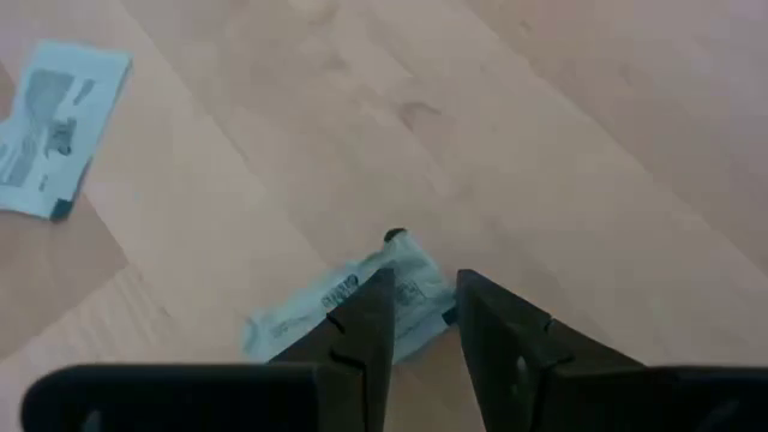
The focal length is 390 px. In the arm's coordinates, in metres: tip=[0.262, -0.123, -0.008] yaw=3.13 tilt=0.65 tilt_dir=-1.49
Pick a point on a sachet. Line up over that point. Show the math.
Sachet: at (419, 288)
Where the gripper would land: (423, 285)
Error right in the image ≈ -0.001 m
Error up in the image ≈ -0.001 m
Image right, in the arm's axes = (cos(yaw), sin(yaw)) = (cos(3.13), sin(3.13)) = (-1.000, 0.012)
Image up, in the arm's axes = (-sin(yaw), cos(yaw)) = (-0.012, -1.000)
Move = error right · image right + error up · image up = -0.001 · (-1.000, 0.012) + (-0.001) · (-0.012, -1.000) = (0.001, 0.001) m
Goal = tip + move = (0.262, -0.123) + (0.001, 0.001) = (0.263, -0.122) m
Length of the move = √(0.001² + 0.001²) = 0.001 m
Already lined up (within 0.02 m)? 0.001 < 0.02, so yes
